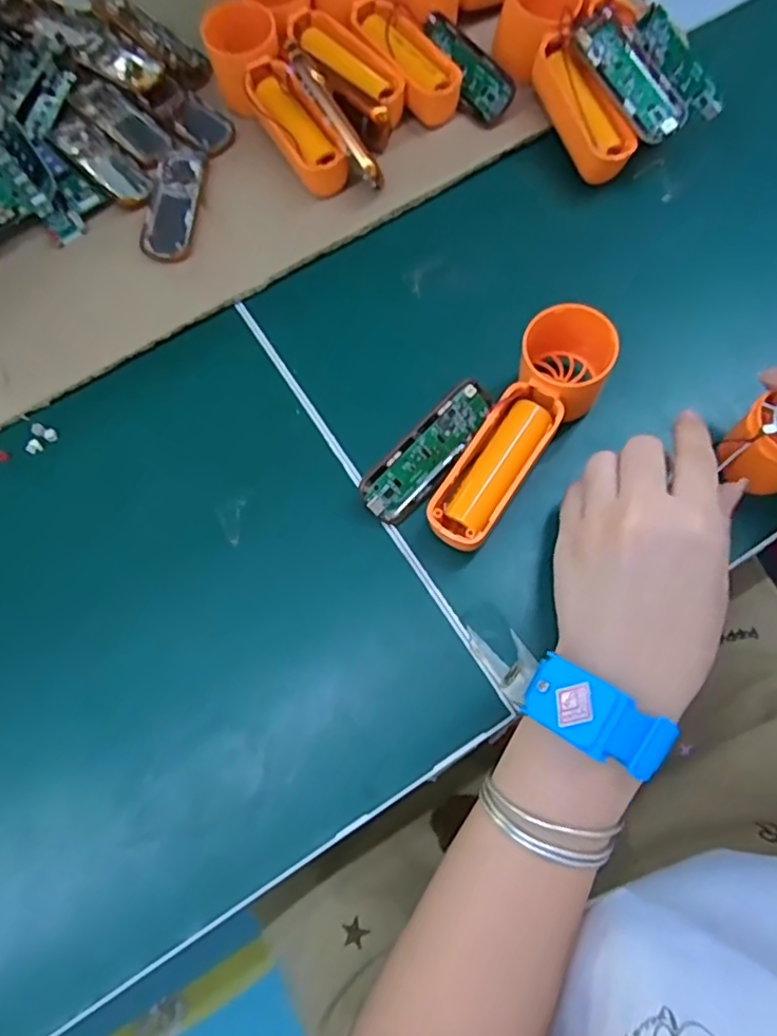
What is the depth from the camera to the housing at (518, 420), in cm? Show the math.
Opposite edges: (590, 306), (454, 550)
True size across the view ≈ 13.7 cm
Size in the image = √((590 - 454)² + (550 - 306)²) = 279 px
Focal length ≈ 640 px
Distance from the camera = focal length · true size / size in the image = 640 · 13.7 / 279 = 31.4 cm
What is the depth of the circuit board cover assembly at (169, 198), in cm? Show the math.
Opposite edges: (186, 146), (160, 262)
True size across the view ≈ 7.1 cm
Size in the image = √((186 - 160)² + (262 - 146)²) = 119 px
Distance from the camera = focal length · true size / size in the image = 640 · 7.1 / 119 = 38.2 cm
